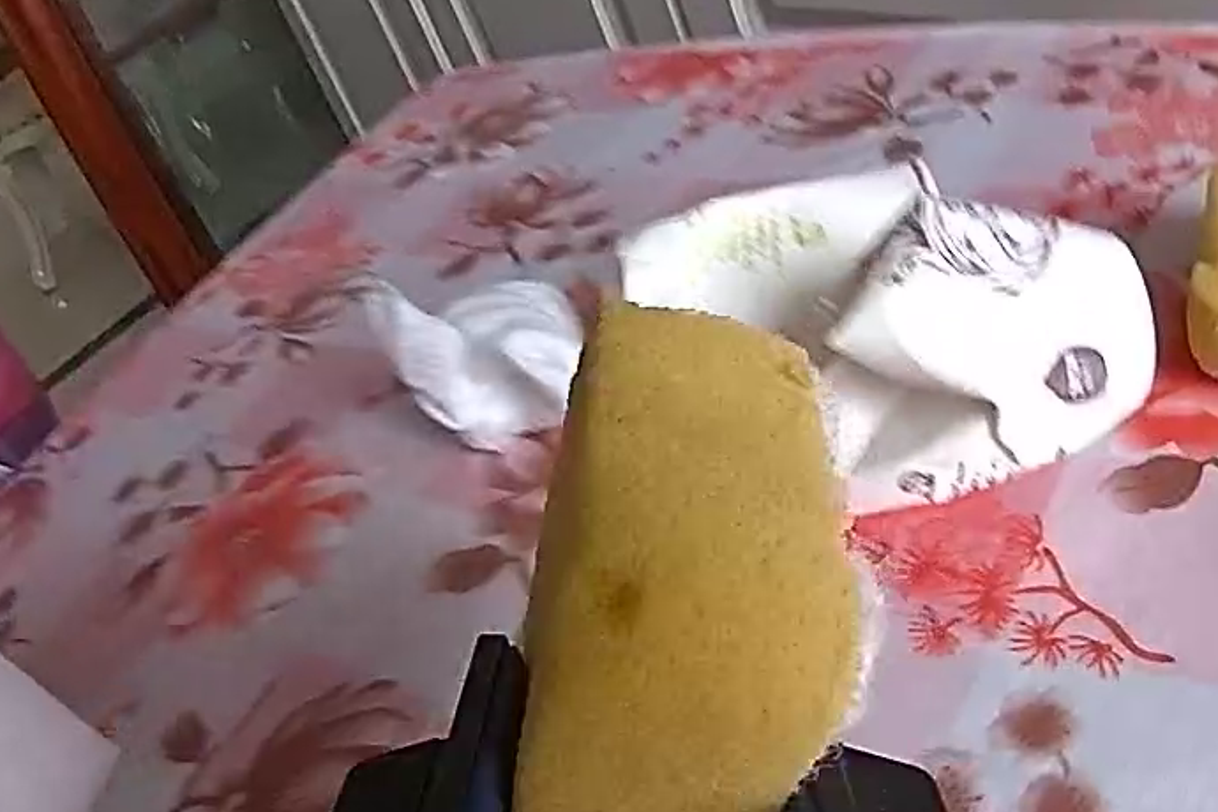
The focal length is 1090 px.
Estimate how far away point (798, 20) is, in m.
0.69
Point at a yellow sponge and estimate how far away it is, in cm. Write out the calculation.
Position in the image: (698, 599)
Opposite edges: (526, 620), (857, 653)
Size in pixels = √((857 - 526)² + (653 - 620)²) = 333 px
Real size ≈ 3.1 cm
Depth = focal length × real size / size in pixels = 1090 × 3.1 / 333 = 10.1 cm
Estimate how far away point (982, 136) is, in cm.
35.7
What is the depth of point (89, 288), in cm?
237.4
